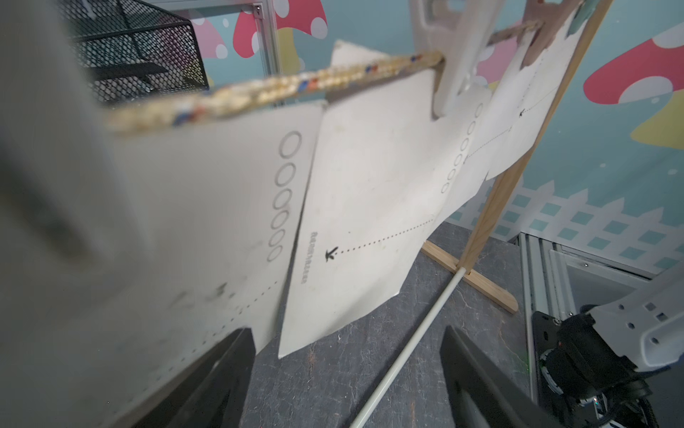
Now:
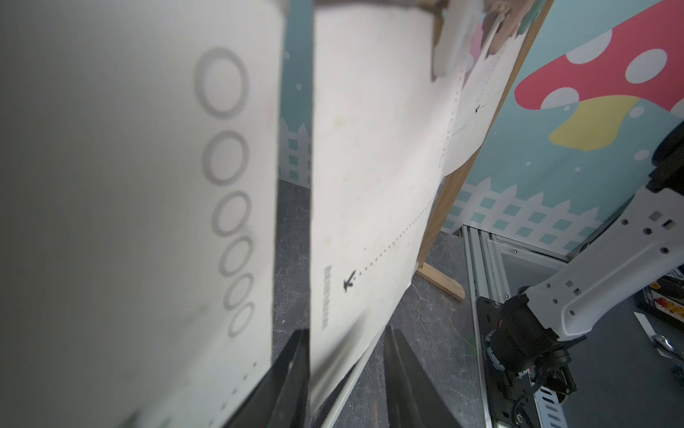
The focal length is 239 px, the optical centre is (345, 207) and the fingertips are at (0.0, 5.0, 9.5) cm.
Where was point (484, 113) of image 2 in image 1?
[531, 116]
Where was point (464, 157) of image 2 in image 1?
[510, 162]
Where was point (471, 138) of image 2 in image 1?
[517, 142]
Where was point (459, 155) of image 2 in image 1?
[503, 159]
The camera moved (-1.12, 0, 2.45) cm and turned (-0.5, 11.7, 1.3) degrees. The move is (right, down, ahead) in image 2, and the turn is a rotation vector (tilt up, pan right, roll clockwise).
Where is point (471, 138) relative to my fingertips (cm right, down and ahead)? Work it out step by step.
Match in image 1: (517, 142)
Lens distortion: small
Without the rotation = (517, 142) rotated by (0.5, -11.7, -1.3) degrees = (451, 144)
Disparity in x = 451 - 471 = -20 px
Pixels from centre = 451 - 345 = 106 px
Depth = (focal length * move right - pixels from centre * move ahead) / disparity = (239 * (-1.12) - 106 * 2.45) / (-20) = (-267.68 - 259.7) / (-20) = -527.38 / (-20) = 26.4 cm
Right of the camera ≈ 14.0 cm
Down from the camera ≈ -7.2 cm
Offset = (right, down, depth) - fingertips = (14.0, -7.2, 26.4) - (0.0, 5.0, 9.5) = (14.0, -12.2, 16.9) cm
Between the fingers? no
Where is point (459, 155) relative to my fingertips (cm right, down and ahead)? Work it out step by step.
Match in image 1: (503, 159)
Lens distortion: small
Without the rotation = (503, 159) rotated by (0.5, -11.7, -1.3) degrees = (440, 159)
Disparity in x = 440 - 459 = -19 px
Pixels from centre = 440 - 345 = 95 px
Depth = (focal length * move right - pixels from centre * move ahead) / disparity = (239 * (-1.12) - 95 * 2.45) / (-19) = (-267.68 - 232.75) / (-19) = -500.43 / (-19) = 26.3 cm
Right of the camera ≈ 12.6 cm
Down from the camera ≈ -5.4 cm
Offset = (right, down, depth) - fingertips = (12.6, -5.4, 26.3) - (0.0, 5.0, 9.5) = (12.6, -10.4, 16.8) cm
Between the fingers? no
